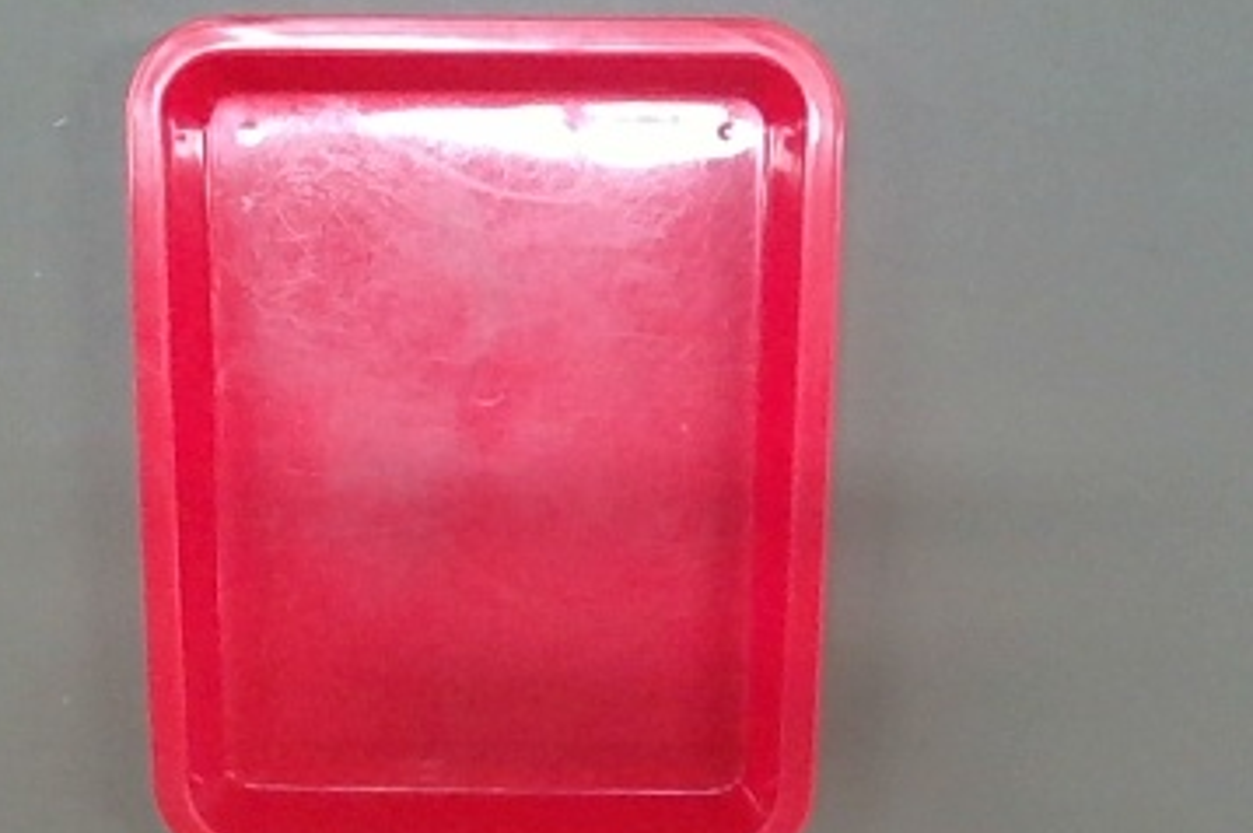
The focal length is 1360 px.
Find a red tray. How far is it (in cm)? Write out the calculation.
Pixel: (491, 281)
Opposite edges: (141, 447), (827, 447)
Apparent size = 827 − 141 = 686 px
Real size ≈ 26.3 cm
Depth = focal length × real size ÷ apparent size = 1360 × 26.3 ÷ 686 = 52.1 cm
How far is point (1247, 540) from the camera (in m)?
0.550
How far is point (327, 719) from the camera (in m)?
0.568
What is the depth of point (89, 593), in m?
0.561
